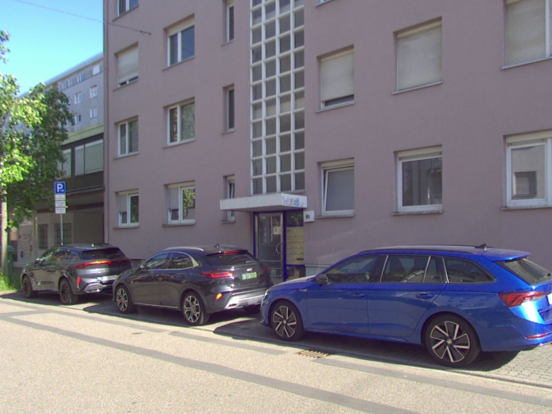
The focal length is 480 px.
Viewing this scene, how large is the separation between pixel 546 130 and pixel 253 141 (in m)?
7.83

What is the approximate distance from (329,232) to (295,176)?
2015mm

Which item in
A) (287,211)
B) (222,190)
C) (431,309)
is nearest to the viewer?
(431,309)

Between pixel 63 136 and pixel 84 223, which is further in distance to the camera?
pixel 84 223

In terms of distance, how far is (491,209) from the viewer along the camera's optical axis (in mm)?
9912

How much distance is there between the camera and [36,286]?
565 inches

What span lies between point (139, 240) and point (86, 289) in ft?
19.0

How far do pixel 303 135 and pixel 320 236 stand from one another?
9.13 ft

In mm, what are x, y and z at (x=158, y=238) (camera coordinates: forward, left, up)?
(17478, 4274, -1093)

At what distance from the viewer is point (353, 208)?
12395mm

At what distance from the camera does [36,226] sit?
29.3m

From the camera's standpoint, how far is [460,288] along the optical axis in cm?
592

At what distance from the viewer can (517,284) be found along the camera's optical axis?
5.64m

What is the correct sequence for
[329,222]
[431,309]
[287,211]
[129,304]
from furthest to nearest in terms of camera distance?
[287,211]
[329,222]
[129,304]
[431,309]

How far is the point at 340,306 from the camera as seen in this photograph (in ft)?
22.8

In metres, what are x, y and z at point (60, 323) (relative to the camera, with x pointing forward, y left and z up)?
(9.92, 4.47, -2.36)

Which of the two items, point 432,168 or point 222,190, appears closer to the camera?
point 432,168

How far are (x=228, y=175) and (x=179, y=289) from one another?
6.33 meters

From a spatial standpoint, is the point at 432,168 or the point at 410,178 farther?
the point at 432,168

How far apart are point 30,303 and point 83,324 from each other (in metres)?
5.45

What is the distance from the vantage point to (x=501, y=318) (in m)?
5.58

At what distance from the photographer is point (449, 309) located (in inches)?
232

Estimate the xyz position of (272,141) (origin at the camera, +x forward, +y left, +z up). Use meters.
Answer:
(15.50, 0.11, 2.00)
